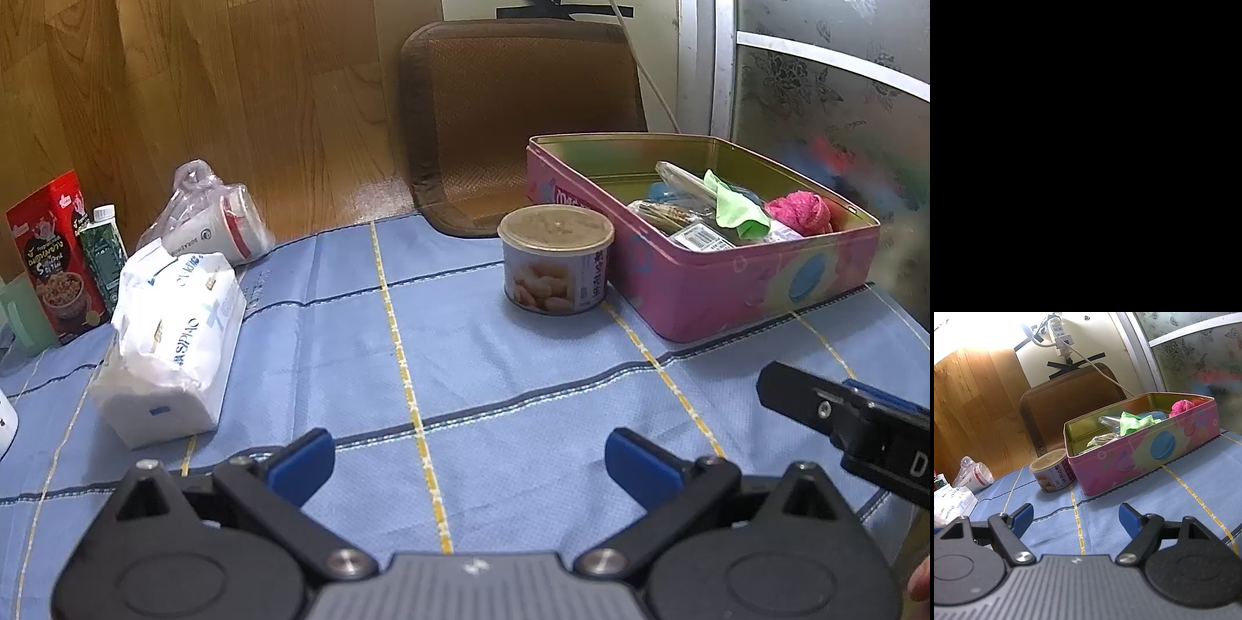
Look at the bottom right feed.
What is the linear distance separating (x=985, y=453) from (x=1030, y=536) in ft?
1.53

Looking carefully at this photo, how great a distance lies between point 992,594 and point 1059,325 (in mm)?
651

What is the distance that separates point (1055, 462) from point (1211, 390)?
0.45m

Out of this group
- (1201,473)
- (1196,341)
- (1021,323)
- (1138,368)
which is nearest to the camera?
(1201,473)

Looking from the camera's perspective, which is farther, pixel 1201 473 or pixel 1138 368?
pixel 1138 368

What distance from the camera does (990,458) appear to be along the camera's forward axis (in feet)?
1.90

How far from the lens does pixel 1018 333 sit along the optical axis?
1.484 feet

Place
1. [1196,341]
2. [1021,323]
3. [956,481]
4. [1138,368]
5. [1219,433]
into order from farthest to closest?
1. [1138,368]
2. [956,481]
3. [1021,323]
4. [1196,341]
5. [1219,433]

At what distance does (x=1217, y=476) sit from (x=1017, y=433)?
580 mm

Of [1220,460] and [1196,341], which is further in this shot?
[1196,341]

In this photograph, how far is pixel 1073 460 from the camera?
247 millimetres

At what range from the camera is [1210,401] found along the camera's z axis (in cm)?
24.1

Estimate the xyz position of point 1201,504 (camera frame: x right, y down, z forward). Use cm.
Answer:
(13.4, 4.5, 17.4)

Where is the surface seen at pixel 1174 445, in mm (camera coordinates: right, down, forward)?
(137, -33, 257)

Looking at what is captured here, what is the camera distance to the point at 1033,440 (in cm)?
57.3

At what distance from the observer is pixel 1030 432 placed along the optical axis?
0.57 meters

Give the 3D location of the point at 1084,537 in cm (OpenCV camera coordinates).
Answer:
(-0.4, 8.6, 20.3)

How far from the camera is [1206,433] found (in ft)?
0.85

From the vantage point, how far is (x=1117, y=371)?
1.938 ft

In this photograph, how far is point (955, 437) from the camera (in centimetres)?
51.8

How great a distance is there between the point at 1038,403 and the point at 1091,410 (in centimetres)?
17.5

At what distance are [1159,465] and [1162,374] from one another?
44.6 cm
